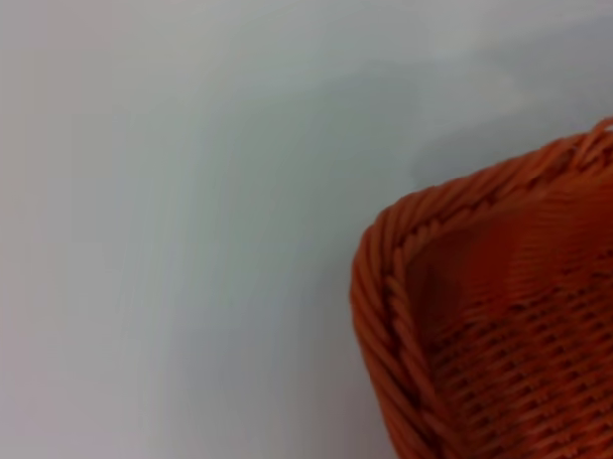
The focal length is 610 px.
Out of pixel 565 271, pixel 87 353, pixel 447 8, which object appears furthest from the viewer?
pixel 447 8

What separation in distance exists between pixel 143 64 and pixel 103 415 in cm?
15.7

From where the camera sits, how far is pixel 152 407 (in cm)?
23.1

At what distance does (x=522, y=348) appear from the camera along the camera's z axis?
10.42 inches

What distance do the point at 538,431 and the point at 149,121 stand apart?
8.29 inches

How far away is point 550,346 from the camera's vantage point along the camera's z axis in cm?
26.7

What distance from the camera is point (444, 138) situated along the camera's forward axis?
0.998ft

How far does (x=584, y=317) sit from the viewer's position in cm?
27.7

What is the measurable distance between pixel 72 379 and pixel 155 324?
36 mm

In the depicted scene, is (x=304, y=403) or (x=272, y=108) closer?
(x=304, y=403)

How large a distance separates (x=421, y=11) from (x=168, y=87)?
0.472 ft

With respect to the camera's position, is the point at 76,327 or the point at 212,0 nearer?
the point at 76,327

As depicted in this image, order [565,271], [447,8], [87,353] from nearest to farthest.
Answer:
[87,353] → [565,271] → [447,8]

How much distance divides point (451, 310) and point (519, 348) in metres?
0.034

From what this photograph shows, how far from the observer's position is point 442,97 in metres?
0.313

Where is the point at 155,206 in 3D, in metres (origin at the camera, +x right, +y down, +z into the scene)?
(-0.064, -0.010, 0.261)

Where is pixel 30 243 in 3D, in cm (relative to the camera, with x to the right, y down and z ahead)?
(-11.0, 0.5, 24.6)

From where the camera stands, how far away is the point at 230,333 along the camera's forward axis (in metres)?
0.247

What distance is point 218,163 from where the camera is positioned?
275 millimetres

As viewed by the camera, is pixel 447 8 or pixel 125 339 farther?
pixel 447 8

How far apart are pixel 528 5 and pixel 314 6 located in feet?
0.411

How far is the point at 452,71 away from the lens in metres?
0.321

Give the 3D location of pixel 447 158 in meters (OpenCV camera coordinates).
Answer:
(0.068, -0.035, 0.300)
